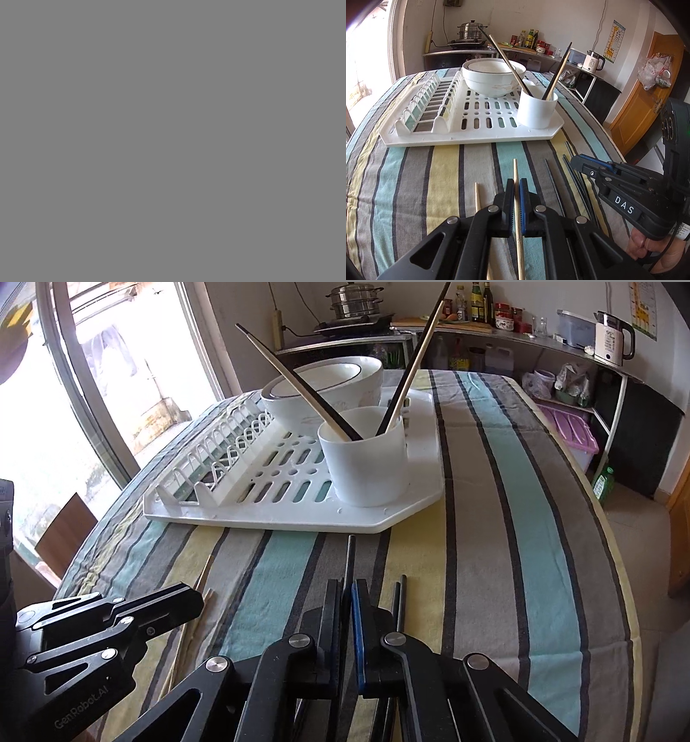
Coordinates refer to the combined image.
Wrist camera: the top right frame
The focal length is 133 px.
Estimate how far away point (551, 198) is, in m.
0.169
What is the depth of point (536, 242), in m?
0.126
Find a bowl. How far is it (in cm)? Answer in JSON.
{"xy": [488, 84], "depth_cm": 24.1}
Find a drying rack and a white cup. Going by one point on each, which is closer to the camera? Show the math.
Drying rack: at (466, 138), depth ≈ 19.2 cm
White cup: at (535, 112), depth ≈ 21.5 cm
Depths: 19.2 < 21.5
Closer to the camera: drying rack
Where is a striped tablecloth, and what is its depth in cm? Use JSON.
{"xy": [417, 172], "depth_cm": 14.9}
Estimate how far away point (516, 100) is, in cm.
30.8
